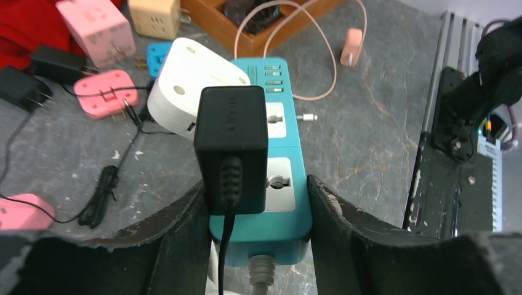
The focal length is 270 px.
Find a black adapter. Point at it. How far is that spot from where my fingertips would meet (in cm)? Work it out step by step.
Where the fingertips would meet: at (261, 181), depth ≈ 14.9 cm
Black adapter: at (231, 136), depth ≈ 9.1 cm
Ahead = object depth − fingertip depth = 9.1 − 14.9 = -5.8 cm
Right of the fingertips ≈ -1.0 cm
Down from the fingertips ≈ -2.3 cm
Total distance = √(ahead² + right² + down²) = √((-5.8)² + (-1.0)² + (-2.3)²) = 6.3 cm
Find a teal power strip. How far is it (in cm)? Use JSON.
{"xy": [271, 233], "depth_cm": 11.9}
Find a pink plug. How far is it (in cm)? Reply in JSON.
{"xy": [104, 104], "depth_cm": 32.2}
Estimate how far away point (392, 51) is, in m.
0.499
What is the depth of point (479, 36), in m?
0.581
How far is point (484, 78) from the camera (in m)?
0.359
